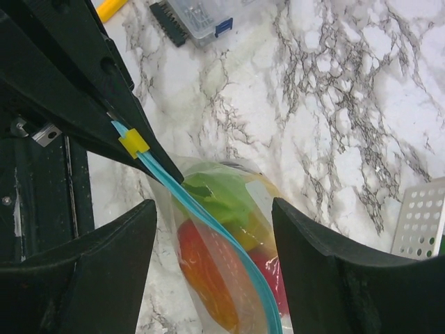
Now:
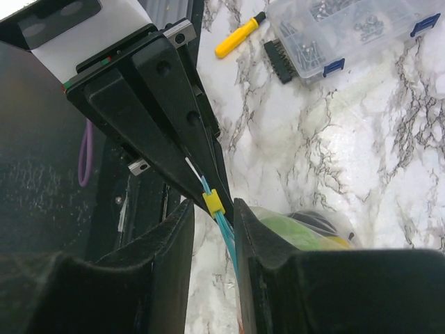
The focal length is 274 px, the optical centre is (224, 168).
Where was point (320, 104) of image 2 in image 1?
[217, 65]
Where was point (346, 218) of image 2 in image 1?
[257, 165]
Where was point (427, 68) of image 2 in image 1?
[297, 27]
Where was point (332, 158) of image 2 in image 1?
[236, 113]
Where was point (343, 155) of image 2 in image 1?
[244, 109]
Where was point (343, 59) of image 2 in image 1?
[231, 18]
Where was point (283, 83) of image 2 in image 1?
[177, 46]
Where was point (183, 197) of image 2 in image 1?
[92, 180]
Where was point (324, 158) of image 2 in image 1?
[229, 114]
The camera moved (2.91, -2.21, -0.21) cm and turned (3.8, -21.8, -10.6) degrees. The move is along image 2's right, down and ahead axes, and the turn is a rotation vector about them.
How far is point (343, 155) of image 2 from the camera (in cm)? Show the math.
In image 1: (244, 109)
Lens distortion: small
With the camera's turn undone = (244, 109) rotated by (-3.8, 21.8, 10.6) degrees = (366, 138)
Parallax in x = 366 − 343 = 23 px
Pixels from centre = 366 − 224 = 142 px
Depth = (focal length × move right − pixels from centre × move ahead) / parallax = (274 × 2.91 − 142 × (-0.21)) / 23 = (797.34 − (-29.82)) / 23 = 827.16 / 23 = 36.0 cm
